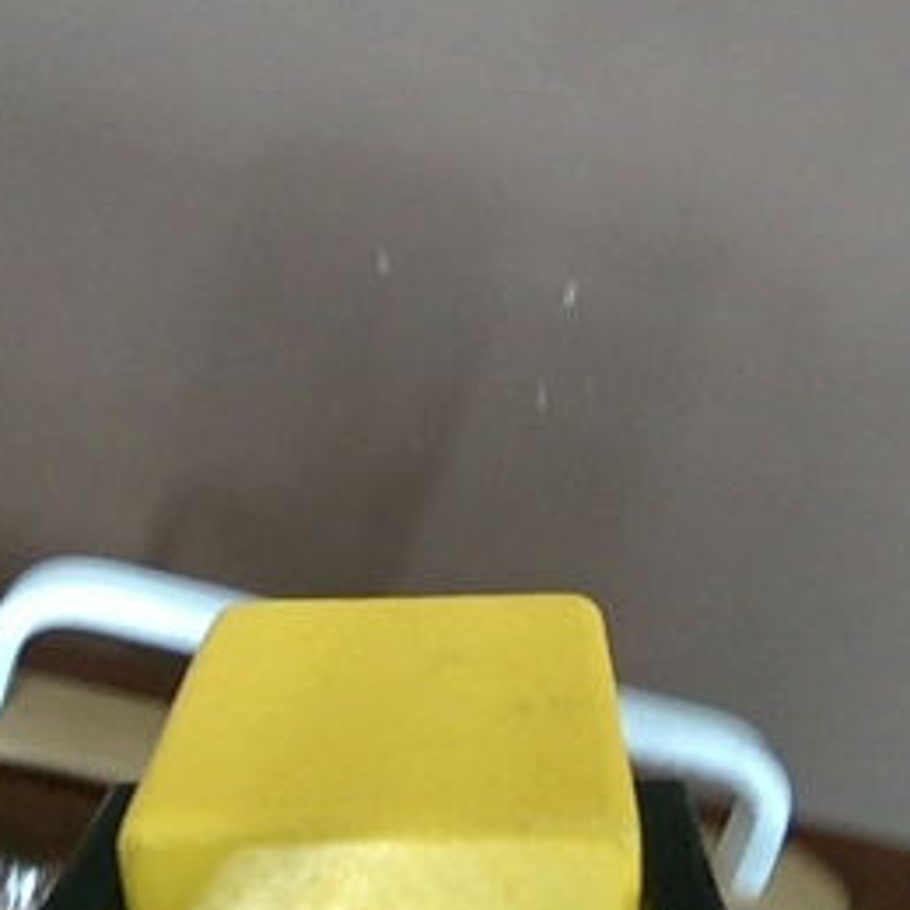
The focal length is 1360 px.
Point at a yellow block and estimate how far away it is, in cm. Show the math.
Position in the image: (383, 845)
Opposite edges: (127, 890), (638, 890)
Size in pixels = 638 - 127 = 511 px
Real size ≈ 4.8 cm
Depth = focal length · real size / size in pixels = 1360 · 4.8 / 511 = 12.8 cm
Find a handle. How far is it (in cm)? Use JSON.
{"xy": [71, 593], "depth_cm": 25.0}
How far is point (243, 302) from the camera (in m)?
0.385
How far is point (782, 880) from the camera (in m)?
0.292
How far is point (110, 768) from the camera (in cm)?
25.1
